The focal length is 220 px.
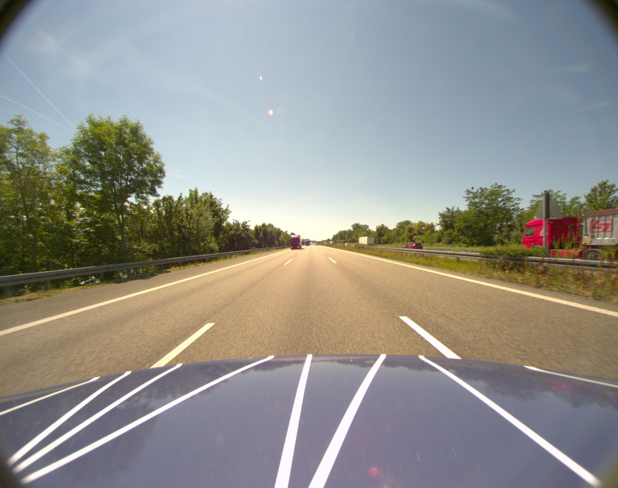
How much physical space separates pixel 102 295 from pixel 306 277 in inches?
308

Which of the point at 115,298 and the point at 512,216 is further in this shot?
the point at 512,216

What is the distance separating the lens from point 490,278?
871 centimetres

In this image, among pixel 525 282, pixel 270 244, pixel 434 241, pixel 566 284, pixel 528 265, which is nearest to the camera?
pixel 566 284

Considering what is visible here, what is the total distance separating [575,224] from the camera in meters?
16.6

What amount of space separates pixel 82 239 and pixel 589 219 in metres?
37.2

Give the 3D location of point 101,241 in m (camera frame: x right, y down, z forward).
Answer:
(-16.00, -0.42, 16.65)

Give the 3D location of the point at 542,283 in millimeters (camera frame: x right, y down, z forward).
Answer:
(7388, 1177, 6894)

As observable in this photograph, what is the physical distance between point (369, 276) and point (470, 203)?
153 ft

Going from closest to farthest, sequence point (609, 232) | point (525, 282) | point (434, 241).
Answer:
point (525, 282) < point (609, 232) < point (434, 241)

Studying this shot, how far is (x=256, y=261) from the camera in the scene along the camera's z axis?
21.4 metres

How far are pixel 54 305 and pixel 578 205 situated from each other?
47865 millimetres

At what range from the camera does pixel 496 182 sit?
4093 centimetres

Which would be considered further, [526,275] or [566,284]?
[526,275]

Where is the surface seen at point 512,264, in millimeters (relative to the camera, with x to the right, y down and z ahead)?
(8215, 719, 8825)

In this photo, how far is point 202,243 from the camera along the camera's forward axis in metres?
26.1

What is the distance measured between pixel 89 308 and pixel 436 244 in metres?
58.3

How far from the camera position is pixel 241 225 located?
3936 cm

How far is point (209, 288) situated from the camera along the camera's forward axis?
840cm

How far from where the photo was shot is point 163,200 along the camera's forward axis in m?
18.0

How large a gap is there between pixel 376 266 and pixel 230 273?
896cm

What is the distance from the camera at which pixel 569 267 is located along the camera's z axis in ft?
20.3

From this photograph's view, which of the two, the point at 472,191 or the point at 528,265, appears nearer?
the point at 528,265
